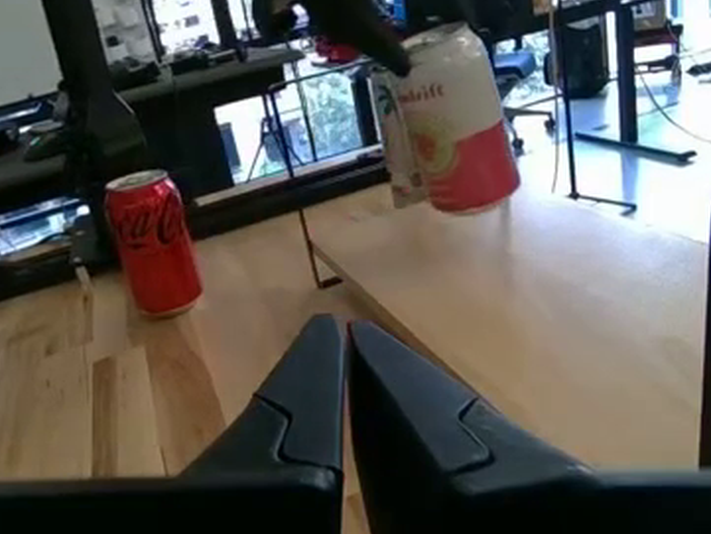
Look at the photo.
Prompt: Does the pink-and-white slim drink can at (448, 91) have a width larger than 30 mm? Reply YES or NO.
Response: YES.

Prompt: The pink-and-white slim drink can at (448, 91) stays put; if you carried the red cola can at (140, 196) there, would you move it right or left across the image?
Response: Right.

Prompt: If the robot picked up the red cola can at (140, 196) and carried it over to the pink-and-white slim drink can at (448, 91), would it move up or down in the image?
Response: Up.

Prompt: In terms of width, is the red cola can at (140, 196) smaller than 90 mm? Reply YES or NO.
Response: YES.

